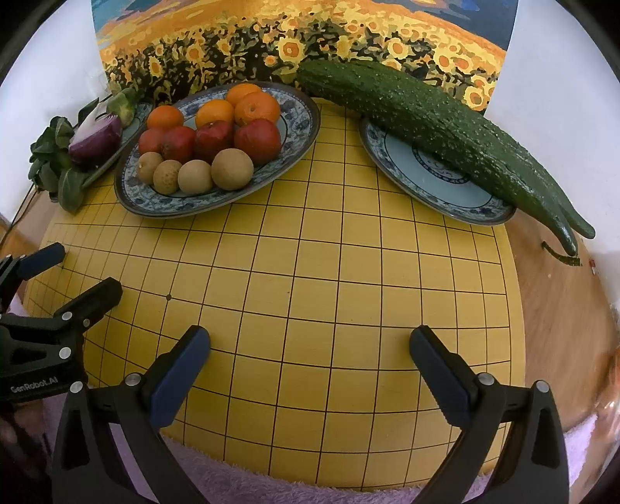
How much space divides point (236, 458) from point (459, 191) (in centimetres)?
22.0

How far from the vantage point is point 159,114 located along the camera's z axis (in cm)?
14.4

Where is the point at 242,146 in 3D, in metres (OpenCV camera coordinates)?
(-0.043, -0.070, 0.132)

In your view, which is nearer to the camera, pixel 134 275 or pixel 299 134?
pixel 134 275

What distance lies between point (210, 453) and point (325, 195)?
6.47 inches

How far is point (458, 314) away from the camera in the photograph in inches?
4.52

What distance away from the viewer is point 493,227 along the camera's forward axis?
5.55 inches

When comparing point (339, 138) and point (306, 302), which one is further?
point (339, 138)

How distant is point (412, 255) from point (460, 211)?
5.2 centimetres

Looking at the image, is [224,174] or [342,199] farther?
[342,199]

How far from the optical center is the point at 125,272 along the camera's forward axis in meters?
0.12

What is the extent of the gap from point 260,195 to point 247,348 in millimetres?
93

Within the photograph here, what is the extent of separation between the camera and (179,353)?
78mm

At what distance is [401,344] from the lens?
0.11 metres

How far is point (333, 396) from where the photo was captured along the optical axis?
0.10 metres

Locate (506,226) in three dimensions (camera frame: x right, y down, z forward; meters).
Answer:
(0.160, -0.027, 0.145)

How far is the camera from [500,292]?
0.12m

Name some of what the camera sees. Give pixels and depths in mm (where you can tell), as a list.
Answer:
- blue-patterned oval plate (174, 207)
- purple towel (233, 481)
- long cucumber (438, 120): 121 mm
- yellow grid board (329, 271): 126 mm
- cut red onion (97, 136)
